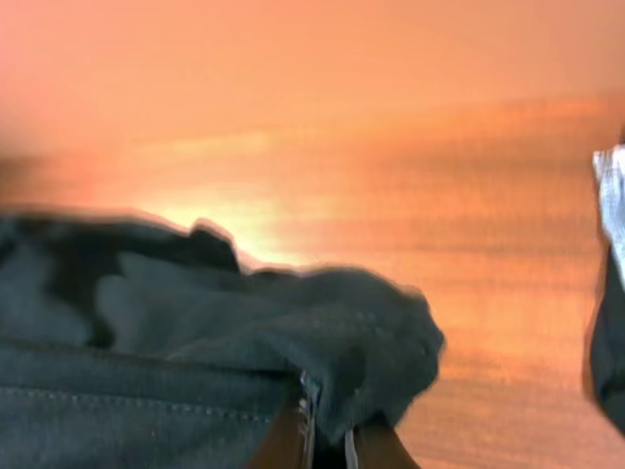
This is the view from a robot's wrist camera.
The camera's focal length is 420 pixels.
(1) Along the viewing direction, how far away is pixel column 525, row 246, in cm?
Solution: 49.3cm.
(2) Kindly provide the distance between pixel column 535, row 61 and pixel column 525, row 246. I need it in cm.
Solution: 23.7cm.
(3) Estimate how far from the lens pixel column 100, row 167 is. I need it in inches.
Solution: 32.4in.
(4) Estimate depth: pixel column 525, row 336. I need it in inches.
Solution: 17.7in.
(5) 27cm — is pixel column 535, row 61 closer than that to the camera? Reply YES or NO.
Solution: NO.
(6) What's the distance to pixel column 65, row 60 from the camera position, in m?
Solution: 0.637m.
